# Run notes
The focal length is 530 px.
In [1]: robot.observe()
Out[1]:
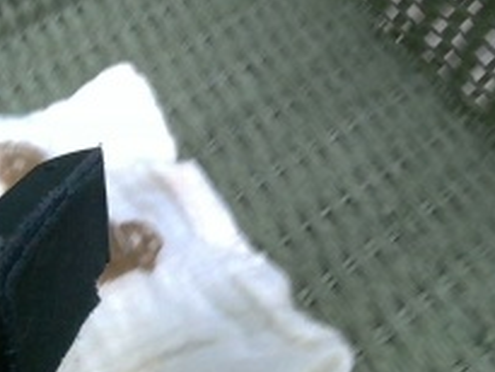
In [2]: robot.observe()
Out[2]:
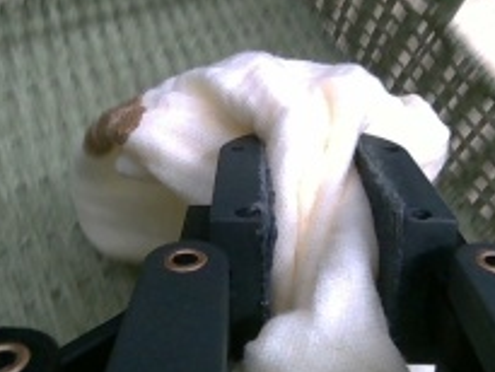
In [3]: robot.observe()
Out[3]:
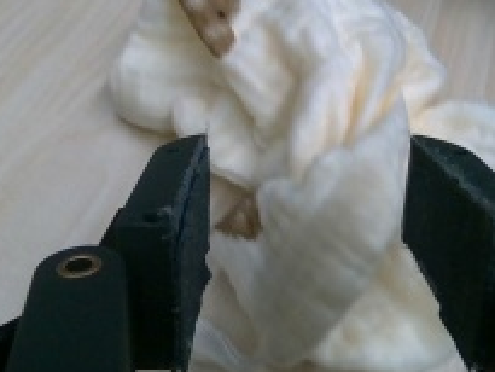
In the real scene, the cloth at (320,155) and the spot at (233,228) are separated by 4 centimetres, point to point.
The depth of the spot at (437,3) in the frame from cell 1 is 19 centimetres.
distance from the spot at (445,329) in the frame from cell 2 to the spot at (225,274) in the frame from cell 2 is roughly 3 centimetres
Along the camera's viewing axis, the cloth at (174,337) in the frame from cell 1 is 18 centimetres out.
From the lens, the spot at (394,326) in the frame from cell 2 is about 8 centimetres away.
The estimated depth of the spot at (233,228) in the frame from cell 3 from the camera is 16 centimetres.
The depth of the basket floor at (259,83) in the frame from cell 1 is 23 centimetres.
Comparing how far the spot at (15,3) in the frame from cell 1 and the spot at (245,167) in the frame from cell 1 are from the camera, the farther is the spot at (15,3) in the frame from cell 1.
